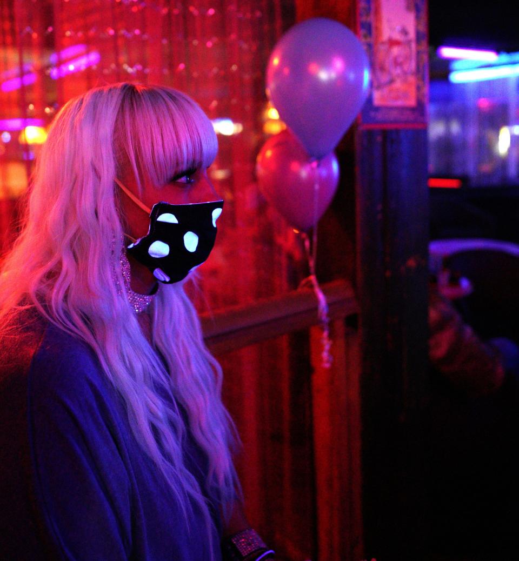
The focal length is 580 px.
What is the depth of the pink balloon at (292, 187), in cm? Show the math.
Endpoints: (256, 161), (332, 200)
Actual size ≈ 29.1 cm
Size in the image = √((332 − 256)² + (200 − 161)²) = 85 px
Depth = focal length × actual size / size in the image = 580 × 29.1 / 85 = 198.6 cm
